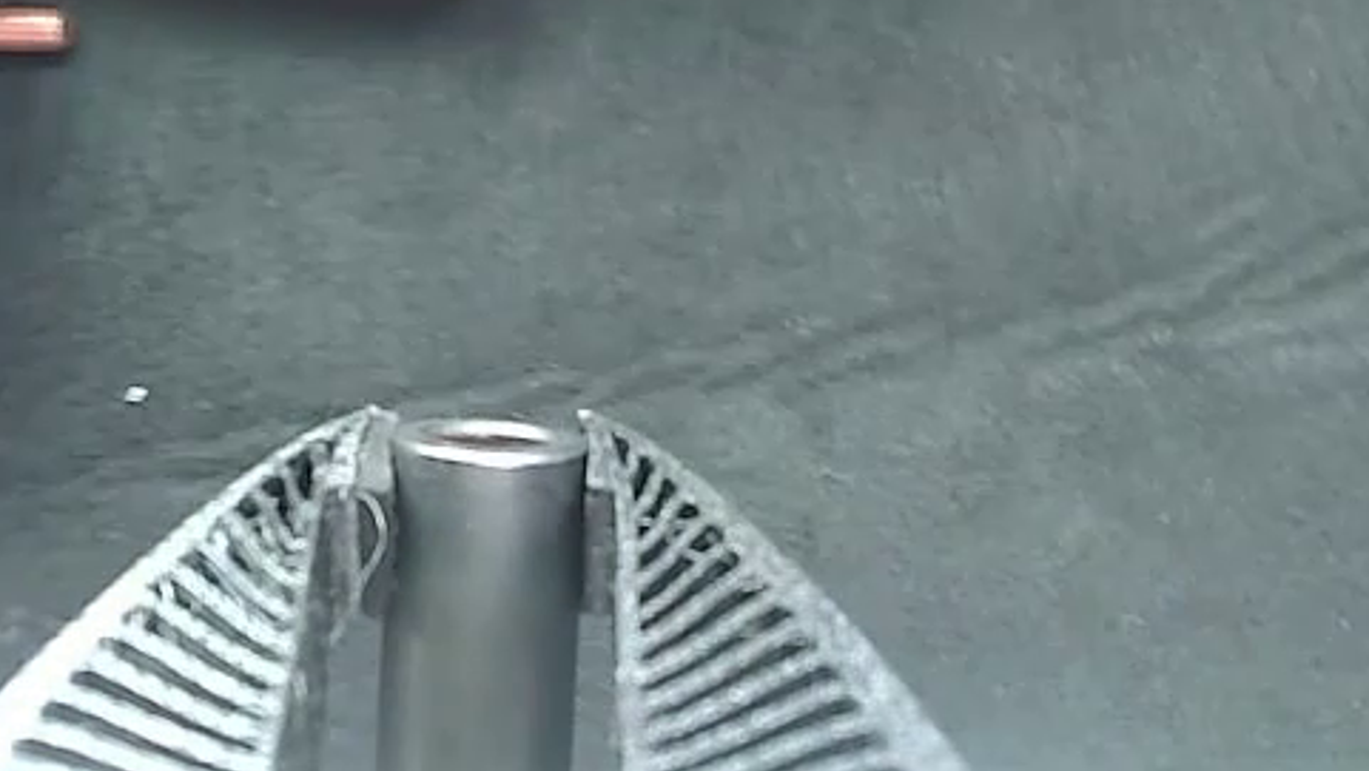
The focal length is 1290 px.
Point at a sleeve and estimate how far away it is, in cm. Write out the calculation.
Location: (476, 670)
Edges: (385, 623), (575, 638)
Apparent size = sqrt((575 - 385)^2 + (638 - 623)^2) = 191 px
Real size ≈ 1.8 cm
Distance = focal length * real size / apparent size = 1290 * 1.8 / 191 = 12.2 cm
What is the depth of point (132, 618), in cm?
9.9
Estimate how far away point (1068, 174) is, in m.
0.240
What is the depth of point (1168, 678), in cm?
20.3
